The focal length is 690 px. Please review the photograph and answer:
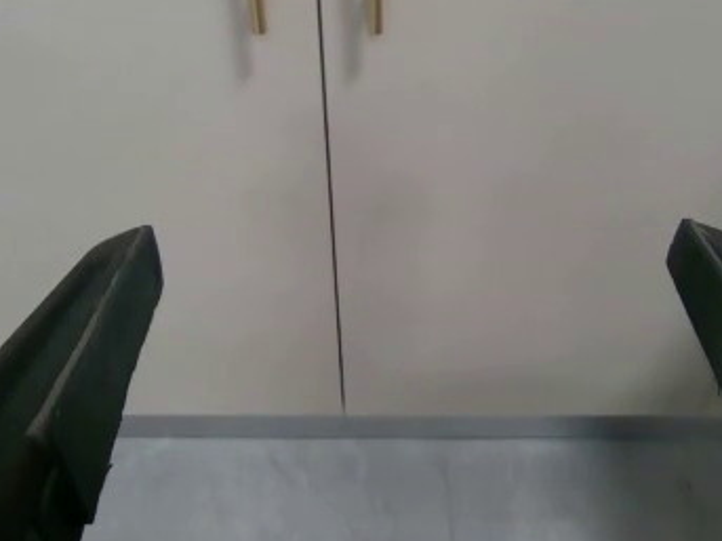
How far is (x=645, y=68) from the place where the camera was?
0.536 meters

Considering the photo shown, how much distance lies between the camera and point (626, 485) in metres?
0.876

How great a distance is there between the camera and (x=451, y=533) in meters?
0.835

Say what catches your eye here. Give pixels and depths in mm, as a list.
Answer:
- cabinet doors (539, 144): 582 mm

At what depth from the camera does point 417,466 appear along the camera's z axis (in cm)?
91.3

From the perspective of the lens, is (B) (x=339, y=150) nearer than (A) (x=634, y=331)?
Yes

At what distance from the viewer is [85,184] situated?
61.0 cm

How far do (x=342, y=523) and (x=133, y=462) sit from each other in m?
0.298

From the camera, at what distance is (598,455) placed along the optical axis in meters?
0.912

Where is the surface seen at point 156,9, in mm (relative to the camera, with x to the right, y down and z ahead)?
(-152, -194, 509)

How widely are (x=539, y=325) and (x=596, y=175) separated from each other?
0.621 feet

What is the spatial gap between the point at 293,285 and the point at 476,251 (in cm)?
18.6

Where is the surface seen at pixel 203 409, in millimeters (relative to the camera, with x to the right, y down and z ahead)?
(-189, 166, 818)

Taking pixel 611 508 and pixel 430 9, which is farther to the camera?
pixel 611 508

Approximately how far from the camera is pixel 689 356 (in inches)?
29.52

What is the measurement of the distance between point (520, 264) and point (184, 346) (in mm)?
370

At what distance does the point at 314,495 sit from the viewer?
883 mm
